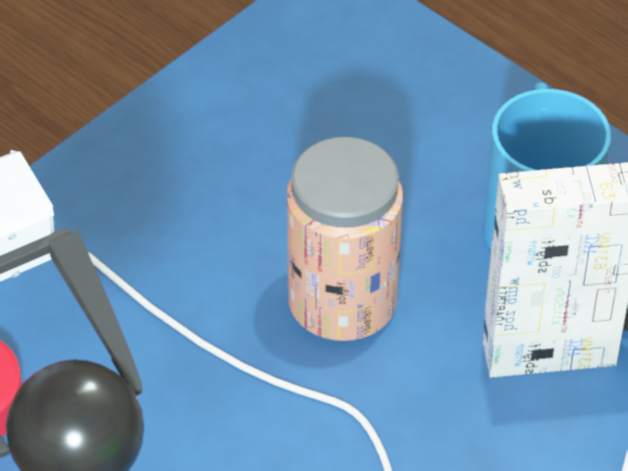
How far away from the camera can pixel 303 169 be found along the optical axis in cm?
148.1

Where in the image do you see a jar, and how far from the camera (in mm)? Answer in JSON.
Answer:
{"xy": [343, 238], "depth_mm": 1468}

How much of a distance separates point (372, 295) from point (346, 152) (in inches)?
4.18

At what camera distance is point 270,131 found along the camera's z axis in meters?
1.69

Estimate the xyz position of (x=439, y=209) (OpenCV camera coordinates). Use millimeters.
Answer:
(94, -20, 1642)

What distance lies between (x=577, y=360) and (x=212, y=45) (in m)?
0.42

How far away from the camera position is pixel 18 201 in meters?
1.10

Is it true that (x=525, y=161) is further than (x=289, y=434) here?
Yes

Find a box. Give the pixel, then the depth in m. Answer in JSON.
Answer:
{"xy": [557, 270], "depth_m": 1.456}

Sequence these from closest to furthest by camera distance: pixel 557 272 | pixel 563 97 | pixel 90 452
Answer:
pixel 90 452, pixel 557 272, pixel 563 97

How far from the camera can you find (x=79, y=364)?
1.04 metres

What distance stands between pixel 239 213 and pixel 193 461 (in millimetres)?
226

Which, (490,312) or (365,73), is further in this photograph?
(365,73)

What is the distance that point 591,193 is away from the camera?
1412mm

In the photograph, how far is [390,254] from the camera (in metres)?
1.51

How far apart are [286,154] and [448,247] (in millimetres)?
153

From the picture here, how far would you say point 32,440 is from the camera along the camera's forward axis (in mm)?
1026

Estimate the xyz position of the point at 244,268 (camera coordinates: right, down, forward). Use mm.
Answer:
(-51, 24, 1605)

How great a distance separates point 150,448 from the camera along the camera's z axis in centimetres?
150.2
